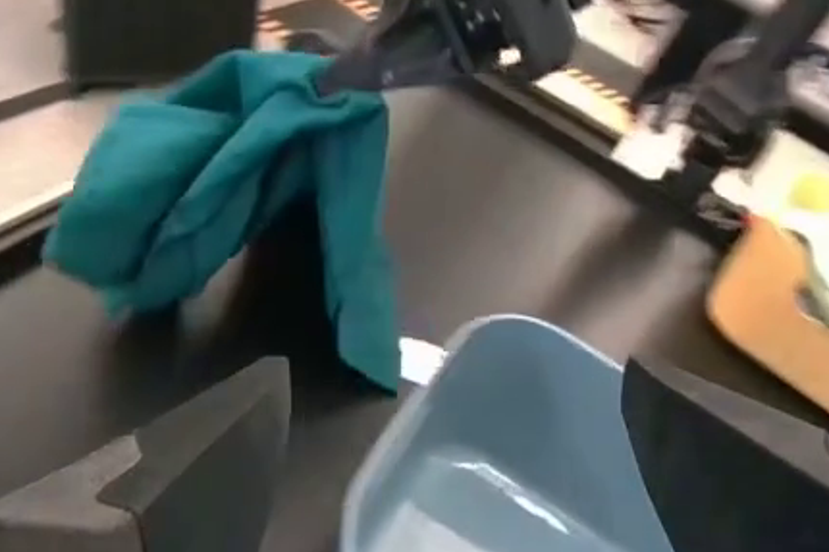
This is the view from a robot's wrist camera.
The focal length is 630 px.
Does the towel at x=245, y=170 lie closer than 10 centimetres to the tips of the claw? True or false?
False

